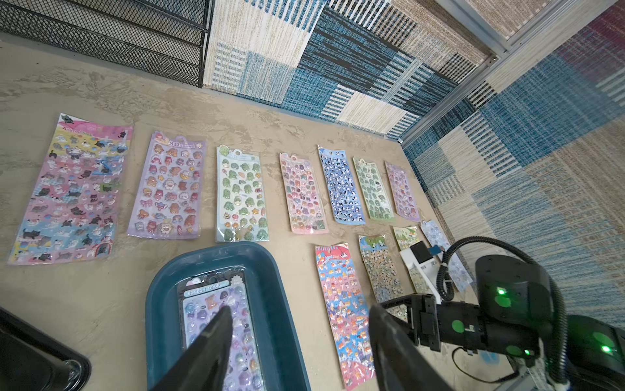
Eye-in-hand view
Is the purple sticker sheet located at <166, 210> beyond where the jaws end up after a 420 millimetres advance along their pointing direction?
No.
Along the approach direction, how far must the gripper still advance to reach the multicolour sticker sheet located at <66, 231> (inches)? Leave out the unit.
6.7
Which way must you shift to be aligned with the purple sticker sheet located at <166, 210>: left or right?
left
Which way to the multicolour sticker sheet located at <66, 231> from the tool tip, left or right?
left
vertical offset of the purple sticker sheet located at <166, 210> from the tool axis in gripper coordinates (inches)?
down: 4.0
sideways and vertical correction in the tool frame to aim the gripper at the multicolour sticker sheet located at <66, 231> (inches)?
left: 12.2, then down: 3.4
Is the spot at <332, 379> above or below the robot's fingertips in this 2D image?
Below.
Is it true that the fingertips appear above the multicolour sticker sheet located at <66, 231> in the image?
No.
